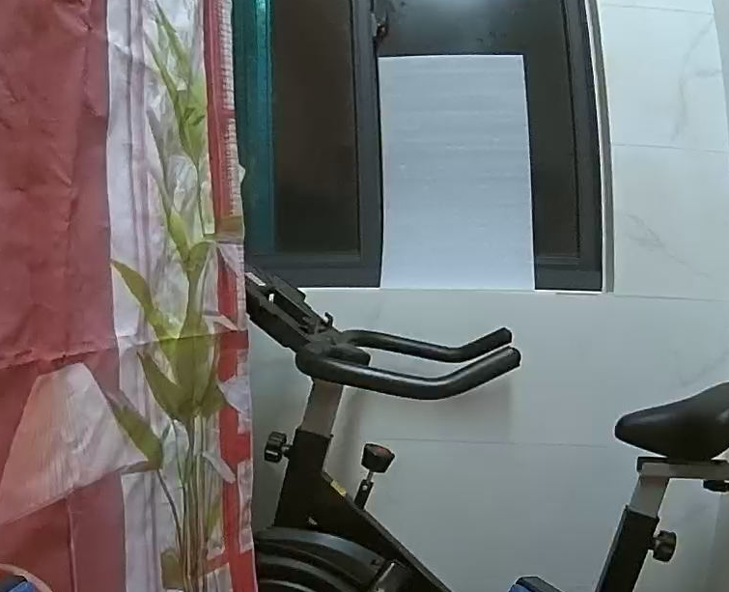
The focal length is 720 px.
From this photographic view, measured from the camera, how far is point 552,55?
155.8 cm

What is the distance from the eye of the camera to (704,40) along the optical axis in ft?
4.448

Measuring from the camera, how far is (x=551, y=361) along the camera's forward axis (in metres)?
1.426

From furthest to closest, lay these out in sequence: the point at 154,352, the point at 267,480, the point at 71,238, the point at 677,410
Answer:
the point at 267,480, the point at 677,410, the point at 154,352, the point at 71,238

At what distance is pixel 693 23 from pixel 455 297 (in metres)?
0.808

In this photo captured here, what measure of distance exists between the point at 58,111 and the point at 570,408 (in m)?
1.132

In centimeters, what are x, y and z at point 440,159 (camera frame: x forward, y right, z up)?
(160.0, 17.3, 30.7)

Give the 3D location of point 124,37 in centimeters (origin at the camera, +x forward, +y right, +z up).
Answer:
(74.2, -25.6, 29.8)

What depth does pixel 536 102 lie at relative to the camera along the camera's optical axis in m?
1.566

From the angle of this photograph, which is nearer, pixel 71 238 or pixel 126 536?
pixel 71 238

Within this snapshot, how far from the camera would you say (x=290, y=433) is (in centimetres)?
136.0

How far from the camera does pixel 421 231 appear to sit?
1.602 metres

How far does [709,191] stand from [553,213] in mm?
355

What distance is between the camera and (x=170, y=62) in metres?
0.860

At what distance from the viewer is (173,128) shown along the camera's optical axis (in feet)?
2.844

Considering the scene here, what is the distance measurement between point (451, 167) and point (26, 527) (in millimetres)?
1251

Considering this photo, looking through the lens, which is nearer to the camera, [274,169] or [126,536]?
[126,536]

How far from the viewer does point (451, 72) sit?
159.9cm

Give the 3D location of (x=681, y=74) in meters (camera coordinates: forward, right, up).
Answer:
(1.370, 0.669, 0.481)

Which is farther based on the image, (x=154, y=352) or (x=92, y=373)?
(x=154, y=352)

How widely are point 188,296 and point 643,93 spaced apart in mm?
1035

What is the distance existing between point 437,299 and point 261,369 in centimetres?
38.6

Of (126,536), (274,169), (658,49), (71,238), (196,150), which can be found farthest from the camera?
(274,169)
